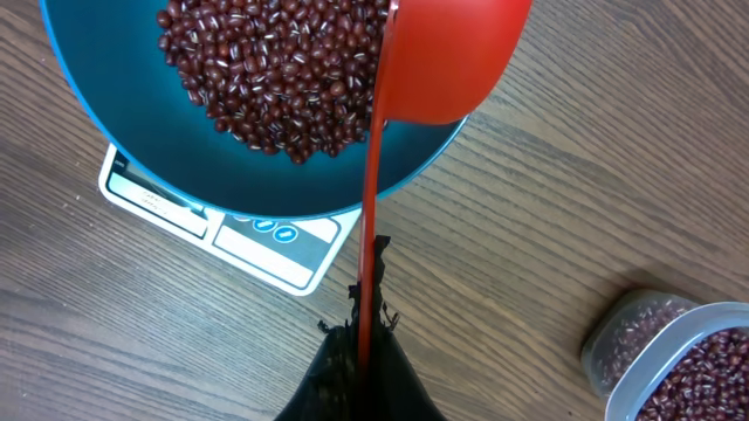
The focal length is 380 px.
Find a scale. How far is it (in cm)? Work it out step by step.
Pixel: (282, 250)
Endpoints: (103, 194), (336, 254)
Apparent size = √((336 − 103)² + (254 − 194)²) = 241 px
Real size ≈ 15.2 cm
Depth = focal length × real size ÷ apparent size = 380 × 15.2 ÷ 241 = 24.0 cm
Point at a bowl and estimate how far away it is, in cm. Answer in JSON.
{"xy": [246, 183], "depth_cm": 17.5}
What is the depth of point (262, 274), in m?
0.25
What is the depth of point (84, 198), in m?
0.25
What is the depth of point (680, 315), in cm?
21.0
